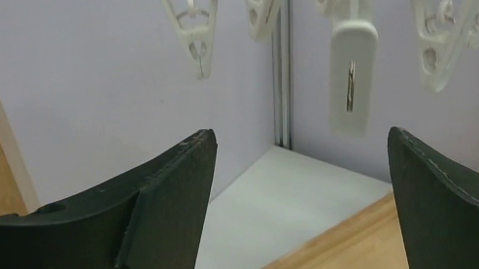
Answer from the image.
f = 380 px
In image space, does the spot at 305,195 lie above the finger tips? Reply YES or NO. NO
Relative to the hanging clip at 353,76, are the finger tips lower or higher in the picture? lower
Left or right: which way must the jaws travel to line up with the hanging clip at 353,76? right
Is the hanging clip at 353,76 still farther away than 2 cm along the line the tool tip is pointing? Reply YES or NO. NO
